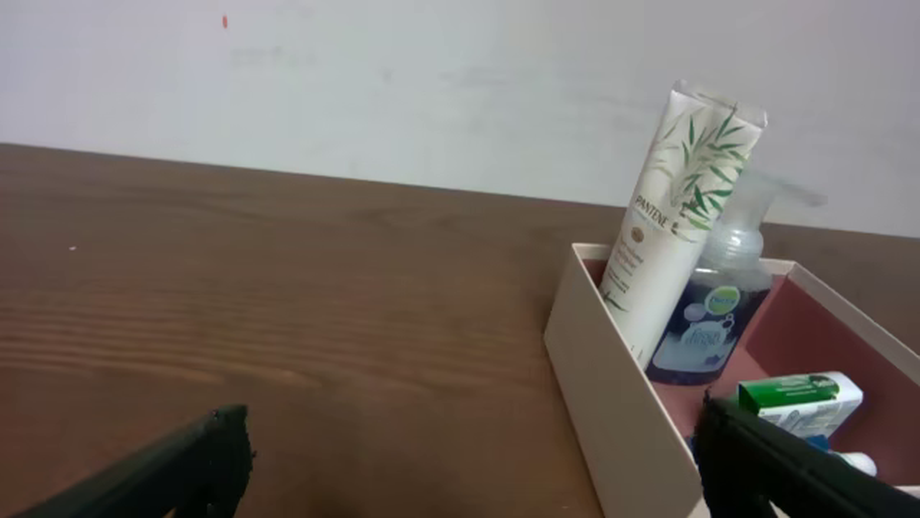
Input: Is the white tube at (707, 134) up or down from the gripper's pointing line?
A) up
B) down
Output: A
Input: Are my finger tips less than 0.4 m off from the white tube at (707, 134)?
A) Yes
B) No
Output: A
